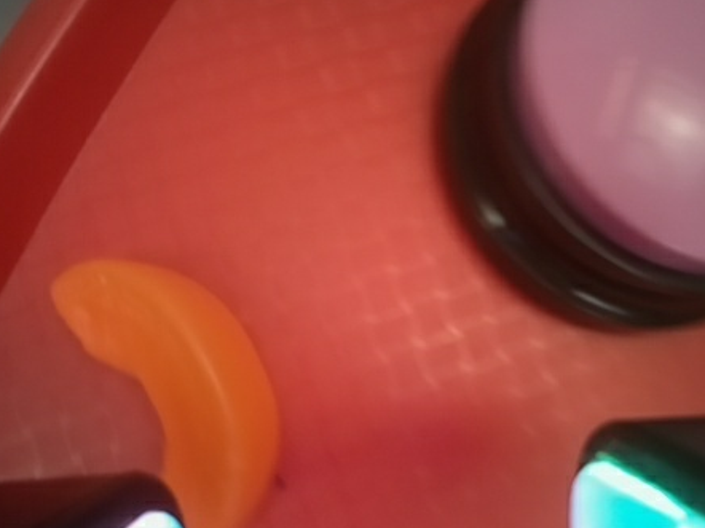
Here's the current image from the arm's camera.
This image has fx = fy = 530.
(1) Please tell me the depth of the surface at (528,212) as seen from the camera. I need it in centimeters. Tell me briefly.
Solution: The distance from the camera to the surface at (528,212) is 9.8 centimeters.
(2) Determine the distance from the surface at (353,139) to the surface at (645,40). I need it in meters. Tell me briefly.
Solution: The distance separating the surface at (353,139) and the surface at (645,40) is roughly 0.060 meters.
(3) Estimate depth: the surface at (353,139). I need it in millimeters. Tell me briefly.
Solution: Relative to the camera, the surface at (353,139) sits at a depth of 119 millimeters.
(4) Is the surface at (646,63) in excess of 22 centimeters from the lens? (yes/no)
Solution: No
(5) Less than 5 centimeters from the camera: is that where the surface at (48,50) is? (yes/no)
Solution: No
